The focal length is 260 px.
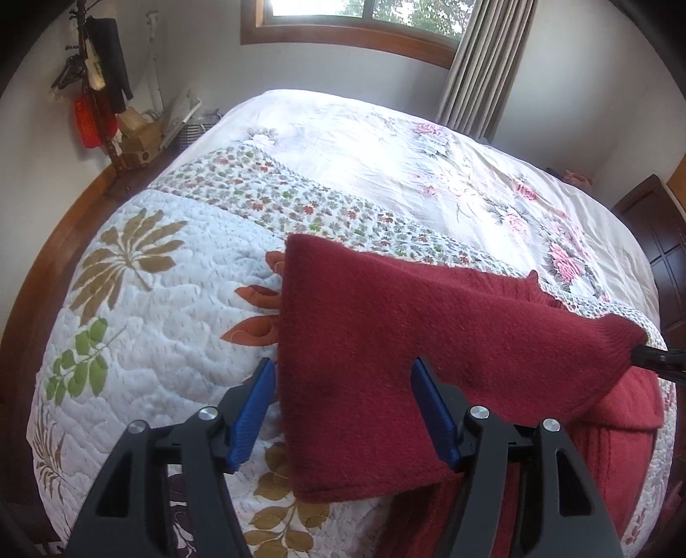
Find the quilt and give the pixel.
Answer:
(150, 335)

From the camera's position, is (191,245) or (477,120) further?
(477,120)

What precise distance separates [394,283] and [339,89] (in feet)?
5.659

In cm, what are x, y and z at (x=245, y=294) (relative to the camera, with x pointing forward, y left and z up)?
(16.8, 6.5, -0.1)

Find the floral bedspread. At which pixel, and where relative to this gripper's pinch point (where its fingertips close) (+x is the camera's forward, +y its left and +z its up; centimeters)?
(386, 163), offset (55.0, -12.4, 40.2)

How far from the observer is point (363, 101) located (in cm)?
134.3

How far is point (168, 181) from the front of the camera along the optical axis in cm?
26.3

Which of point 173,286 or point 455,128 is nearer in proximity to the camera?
point 173,286

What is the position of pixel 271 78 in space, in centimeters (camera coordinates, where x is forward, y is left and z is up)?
(129.3, 48.3, 144.9)

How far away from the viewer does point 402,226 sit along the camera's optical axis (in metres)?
0.351

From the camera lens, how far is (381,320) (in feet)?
0.497

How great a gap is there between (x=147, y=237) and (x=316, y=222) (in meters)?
0.181

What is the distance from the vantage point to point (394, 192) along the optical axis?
2.032ft

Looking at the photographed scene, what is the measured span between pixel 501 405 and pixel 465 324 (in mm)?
61

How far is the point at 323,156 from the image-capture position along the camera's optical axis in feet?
2.200

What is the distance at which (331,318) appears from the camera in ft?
0.486

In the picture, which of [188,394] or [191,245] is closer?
[188,394]

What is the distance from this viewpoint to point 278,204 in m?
0.283

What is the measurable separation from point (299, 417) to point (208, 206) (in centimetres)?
23.0
